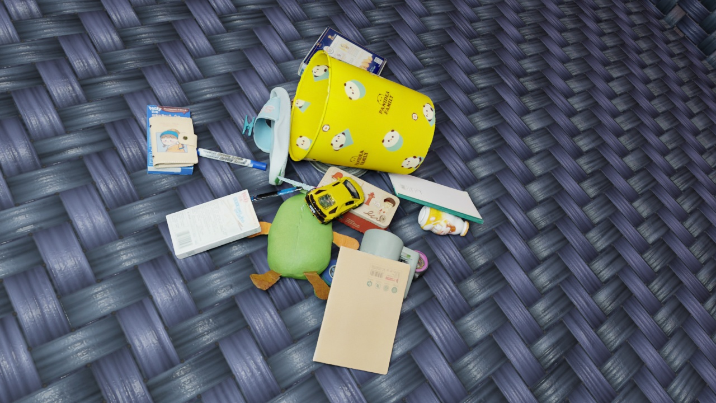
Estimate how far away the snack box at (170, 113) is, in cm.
103.9
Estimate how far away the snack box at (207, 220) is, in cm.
94.8
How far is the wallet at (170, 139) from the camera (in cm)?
101.1
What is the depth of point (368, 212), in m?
1.054
